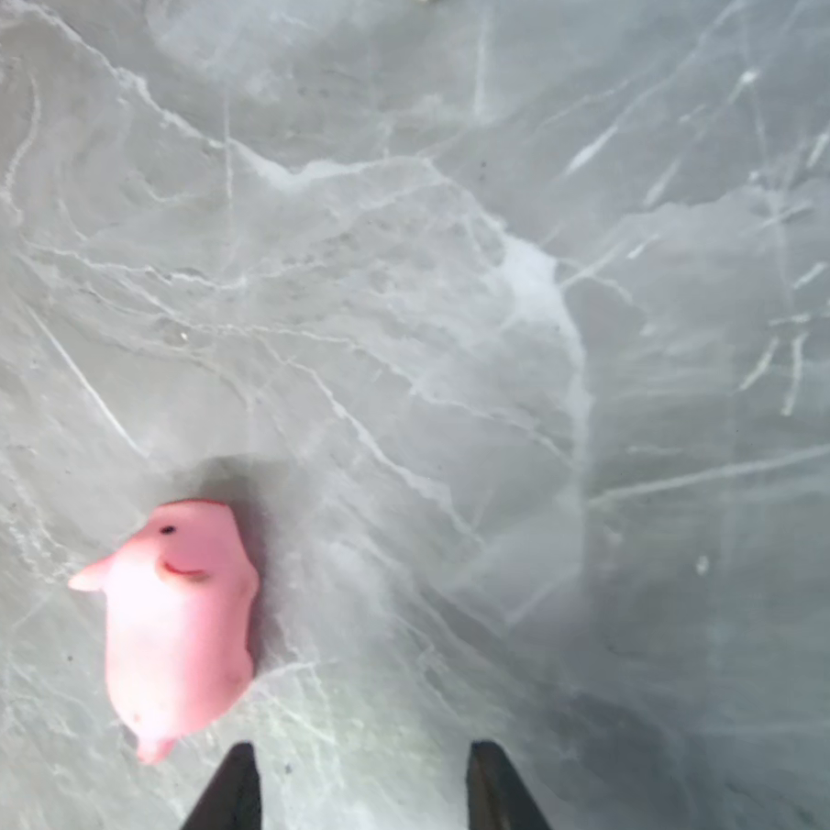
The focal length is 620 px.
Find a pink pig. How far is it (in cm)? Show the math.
Position in the image: (178, 581)
Edge pixels: (105, 656), (255, 595)
Apparent size = sqrt((255 - 105)**2 + (656 - 595)**2) = 162 px
Physical size ~ 3.5 cm
Depth = focal length * physical size / apparent size = 620 * 3.5 / 162 = 13.4 cm
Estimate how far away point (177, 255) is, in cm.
16.9
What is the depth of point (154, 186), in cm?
17.6
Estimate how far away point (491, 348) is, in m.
0.127
